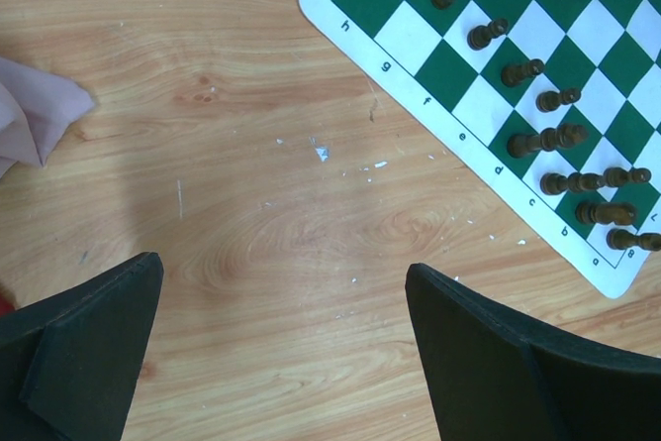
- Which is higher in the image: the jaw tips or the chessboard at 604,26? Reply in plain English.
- In the image, the chessboard at 604,26 appears higher than the jaw tips.
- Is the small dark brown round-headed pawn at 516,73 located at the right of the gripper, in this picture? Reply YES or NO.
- YES
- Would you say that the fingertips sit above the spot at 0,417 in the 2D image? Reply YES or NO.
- YES.
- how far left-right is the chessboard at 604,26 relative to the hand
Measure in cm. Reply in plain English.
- Measured sideways from the fingers, the position of the chessboard at 604,26 is 24.4 cm to the right.
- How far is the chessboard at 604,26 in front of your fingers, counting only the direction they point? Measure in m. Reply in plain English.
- Along the tool axis, the chessboard at 604,26 sits beyond the tool tip by 0.244 m.
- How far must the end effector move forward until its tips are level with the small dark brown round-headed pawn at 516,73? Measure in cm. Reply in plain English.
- To be level with the small dark brown round-headed pawn at 516,73, the gripper must still advance 18.7 cm.
